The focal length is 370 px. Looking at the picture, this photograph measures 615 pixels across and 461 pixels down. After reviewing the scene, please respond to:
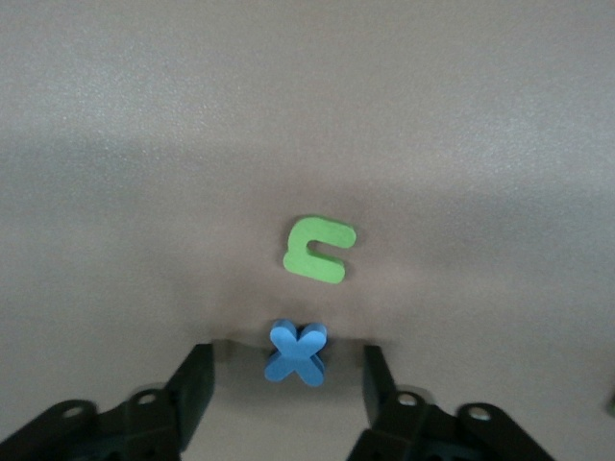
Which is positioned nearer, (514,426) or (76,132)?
(514,426)

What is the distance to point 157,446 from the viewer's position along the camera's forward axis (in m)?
0.085

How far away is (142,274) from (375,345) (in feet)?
0.326

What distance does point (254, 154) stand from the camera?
5.55 inches

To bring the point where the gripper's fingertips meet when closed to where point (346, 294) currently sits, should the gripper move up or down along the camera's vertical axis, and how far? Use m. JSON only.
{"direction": "up", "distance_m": 0.038}

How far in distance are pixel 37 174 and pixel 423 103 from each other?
15.1 cm

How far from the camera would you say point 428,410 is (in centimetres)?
11.0

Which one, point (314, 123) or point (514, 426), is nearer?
point (514, 426)

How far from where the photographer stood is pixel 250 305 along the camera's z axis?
152mm

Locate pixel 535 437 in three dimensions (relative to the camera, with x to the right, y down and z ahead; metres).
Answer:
(0.096, 0.087, 0.158)

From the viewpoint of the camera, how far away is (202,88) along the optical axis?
5.41 inches

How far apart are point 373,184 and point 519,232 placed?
0.195 ft

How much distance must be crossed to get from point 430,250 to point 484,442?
70 mm

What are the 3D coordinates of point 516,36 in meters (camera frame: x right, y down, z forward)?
(0.073, -0.070, 0.130)

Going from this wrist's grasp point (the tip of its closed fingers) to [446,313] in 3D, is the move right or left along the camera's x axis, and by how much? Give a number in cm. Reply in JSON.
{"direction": "right", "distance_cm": 6.5}

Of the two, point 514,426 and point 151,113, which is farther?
point 151,113

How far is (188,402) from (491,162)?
0.454 ft

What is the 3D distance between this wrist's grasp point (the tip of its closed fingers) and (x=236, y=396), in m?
0.023

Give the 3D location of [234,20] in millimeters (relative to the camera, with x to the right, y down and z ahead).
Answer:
(-27, -77, 133)

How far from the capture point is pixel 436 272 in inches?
5.77

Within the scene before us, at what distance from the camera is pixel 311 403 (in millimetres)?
159

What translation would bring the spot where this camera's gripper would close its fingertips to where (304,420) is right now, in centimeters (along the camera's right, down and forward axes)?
(0.8, 1.8, -0.4)

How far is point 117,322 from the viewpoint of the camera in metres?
0.155

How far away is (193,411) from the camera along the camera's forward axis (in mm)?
131

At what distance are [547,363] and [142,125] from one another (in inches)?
7.36
